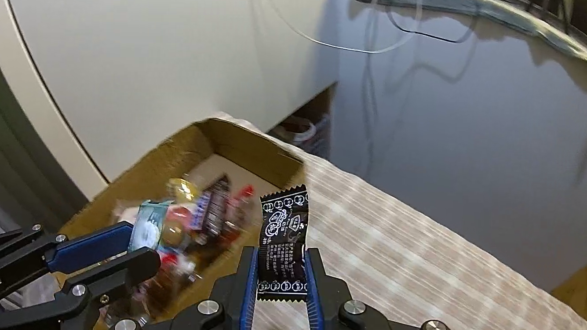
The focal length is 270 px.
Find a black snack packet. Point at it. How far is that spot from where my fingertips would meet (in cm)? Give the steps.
Where the fingertips would meet: at (279, 261), depth ≈ 12.9 cm
Black snack packet: at (286, 209), depth ≈ 12.5 cm
Forward = object depth - fingertip depth = 12.5 - 12.9 = -0.4 cm
Right of the fingertips ≈ 0.3 cm
Down from the fingertips ≈ -2.6 cm
Distance = √(forward² + right² + down²) = √((-0.4)² + 0.3² + (-2.6)²) = 2.6 cm
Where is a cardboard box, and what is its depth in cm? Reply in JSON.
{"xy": [193, 144], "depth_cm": 33.8}
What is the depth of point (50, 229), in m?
0.403
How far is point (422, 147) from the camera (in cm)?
65.7
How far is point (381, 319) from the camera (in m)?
0.071
